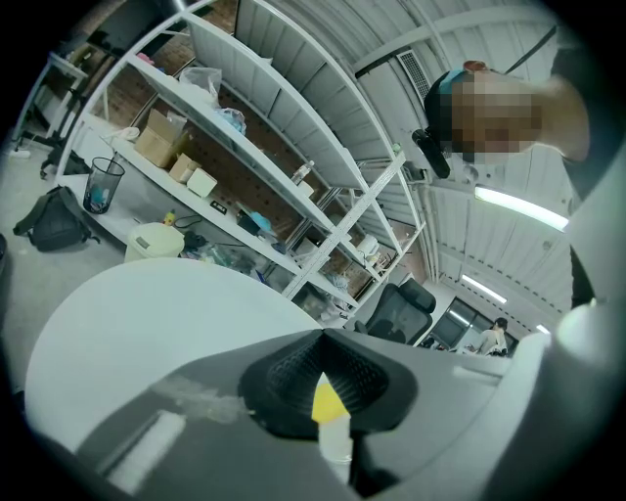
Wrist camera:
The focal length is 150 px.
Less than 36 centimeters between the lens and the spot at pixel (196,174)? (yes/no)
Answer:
No
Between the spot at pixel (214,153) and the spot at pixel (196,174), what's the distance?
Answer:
675 millimeters
